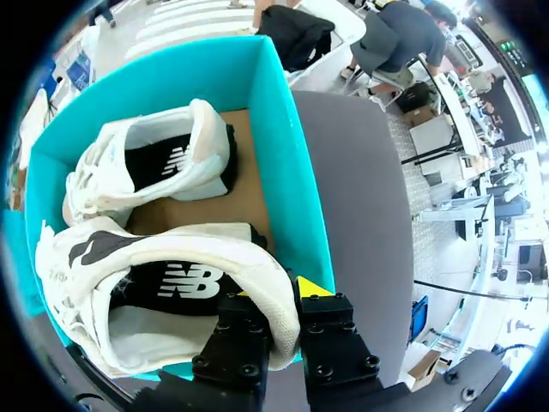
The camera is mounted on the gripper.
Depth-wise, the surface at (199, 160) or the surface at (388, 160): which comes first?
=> The surface at (199, 160).
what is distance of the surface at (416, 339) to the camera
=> 1210 millimeters.
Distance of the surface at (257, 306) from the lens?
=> 73 millimeters.
